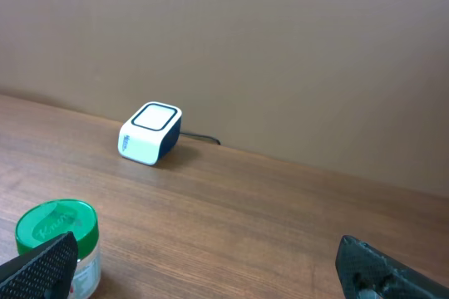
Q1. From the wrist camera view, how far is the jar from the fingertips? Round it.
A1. approx. 0.20 m

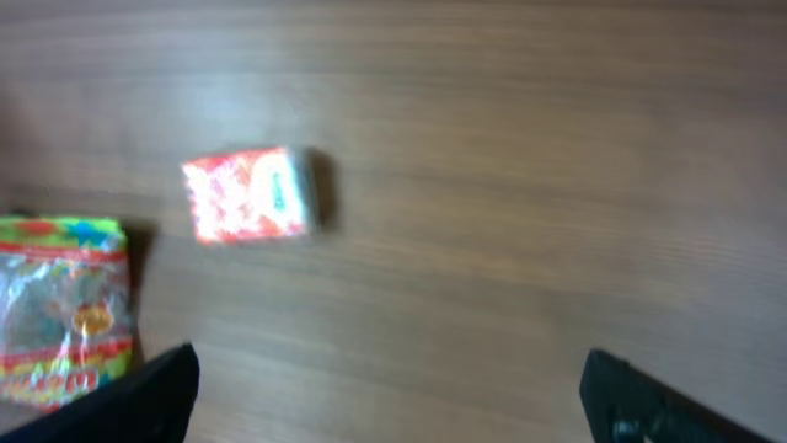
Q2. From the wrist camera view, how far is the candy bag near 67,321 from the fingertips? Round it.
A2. approx. 0.29 m

